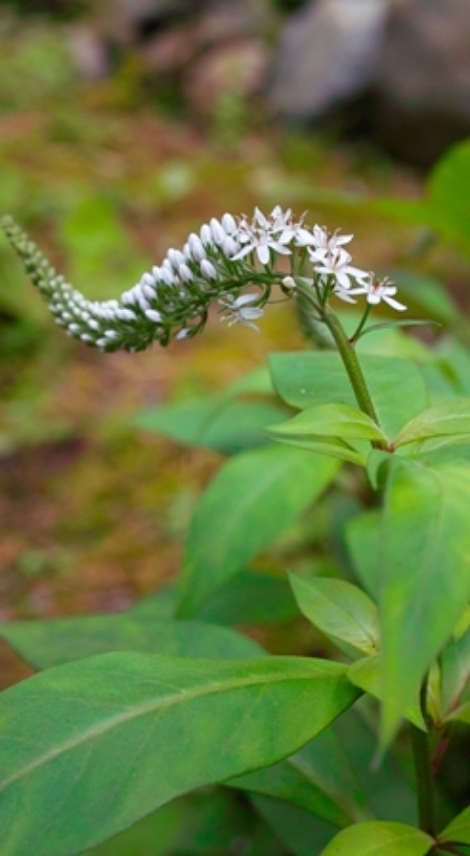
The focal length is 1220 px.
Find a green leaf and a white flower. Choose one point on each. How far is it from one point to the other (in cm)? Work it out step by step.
Green leaf: pixel (247, 514), depth ≈ 34.7 cm
White flower: pixel (260, 235), depth ≈ 24.5 cm
Offset in the image plane ≈ 6.3 cm
Depth offset = 34.7 − 24.5 = 10.2 cm
Straight-line distance = √(offset in the image plane² + depth offset²) = √(6.3² + 10.2²) = 12.0 cm
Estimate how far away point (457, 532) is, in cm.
20.3
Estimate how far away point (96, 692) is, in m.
0.231
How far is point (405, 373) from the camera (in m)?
0.273
